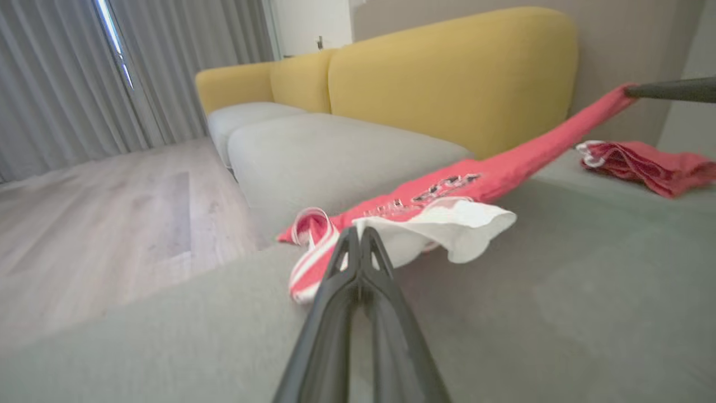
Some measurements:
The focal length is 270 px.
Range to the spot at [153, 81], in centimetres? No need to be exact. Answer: About 268 cm from the camera.
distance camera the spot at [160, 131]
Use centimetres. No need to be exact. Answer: The spot at [160, 131] sits about 287 cm away.
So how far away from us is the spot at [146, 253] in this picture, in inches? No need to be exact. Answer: Roughly 41 in from the viewpoint.
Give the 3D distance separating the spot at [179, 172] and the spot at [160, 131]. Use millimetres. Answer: Estimated: 1327 mm.
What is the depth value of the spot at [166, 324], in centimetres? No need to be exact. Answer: About 26 cm from the camera.
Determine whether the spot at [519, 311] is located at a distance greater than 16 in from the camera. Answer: No
